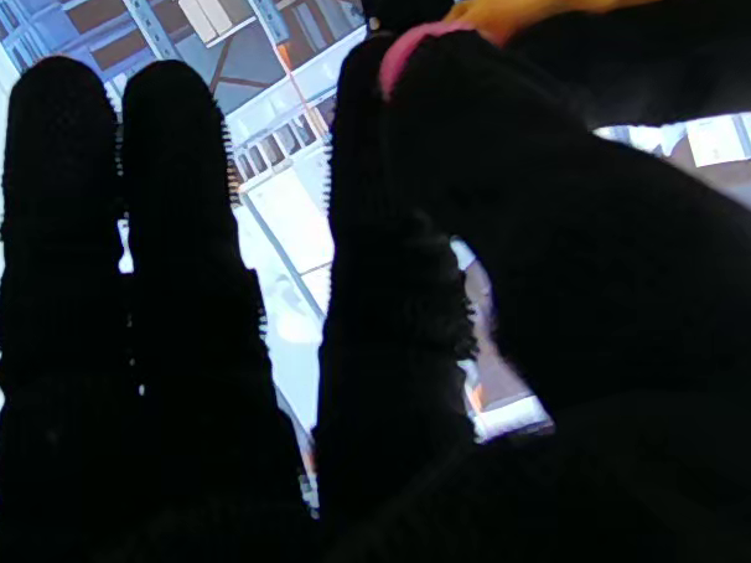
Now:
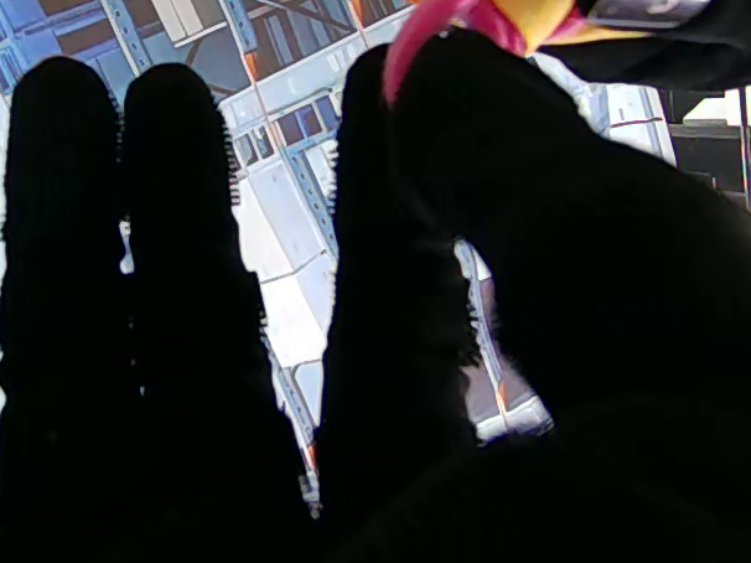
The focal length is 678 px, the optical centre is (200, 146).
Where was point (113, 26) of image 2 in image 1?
[145, 35]
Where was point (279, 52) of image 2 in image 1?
[311, 40]
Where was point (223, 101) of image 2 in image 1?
[261, 93]
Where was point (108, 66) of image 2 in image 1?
hidden
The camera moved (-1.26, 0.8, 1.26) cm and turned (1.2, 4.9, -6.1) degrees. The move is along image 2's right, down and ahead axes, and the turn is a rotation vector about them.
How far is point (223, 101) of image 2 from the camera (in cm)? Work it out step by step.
Match in image 1: (261, 93)
Lens distortion: small
With the camera's turn undone = (261, 93) rotated by (-1.2, -4.9, 6.1) degrees = (207, 111)
Disparity in x = 207 - 223 = -16 px
Pixels from centre = 207 - 200 = 7 px
Depth = (focal length * move right - pixels from centre * move ahead) / disparity = (678 * (-1.26) - 7 * 1.26) / (-16) = (-854.28 - 8.82) / (-16) = -863.1 / (-16) = 53.9 cm
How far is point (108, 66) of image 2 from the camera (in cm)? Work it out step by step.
Match in image 1: hidden, so can't triangulate
Depth by eye ~ 48.9 cm
